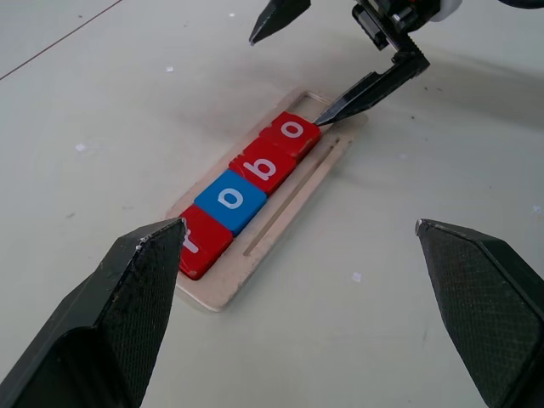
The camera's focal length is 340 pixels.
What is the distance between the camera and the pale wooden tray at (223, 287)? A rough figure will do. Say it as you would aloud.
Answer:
Seventeen centimetres
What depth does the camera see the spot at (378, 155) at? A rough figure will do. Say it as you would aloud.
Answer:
Twenty-three centimetres
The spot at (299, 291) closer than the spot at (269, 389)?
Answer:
No
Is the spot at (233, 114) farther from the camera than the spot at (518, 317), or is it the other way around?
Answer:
The spot at (233, 114)
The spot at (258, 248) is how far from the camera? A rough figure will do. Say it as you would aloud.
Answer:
Nineteen centimetres
